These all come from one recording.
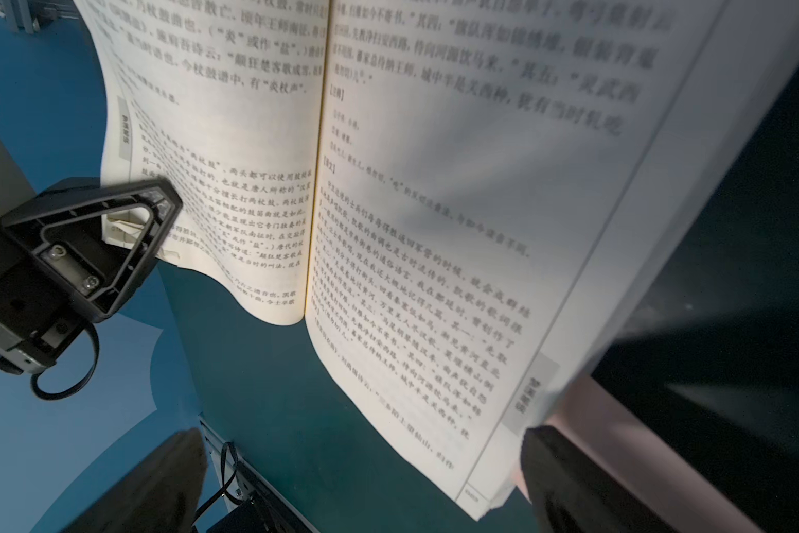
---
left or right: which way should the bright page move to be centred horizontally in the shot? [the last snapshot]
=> right
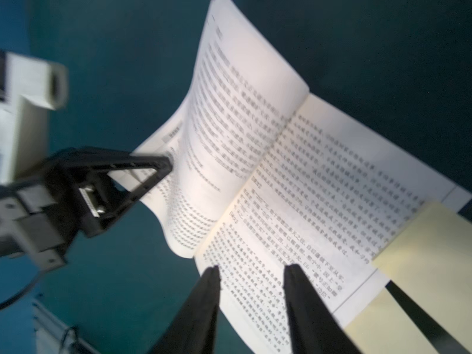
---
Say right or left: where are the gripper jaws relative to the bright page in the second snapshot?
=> left
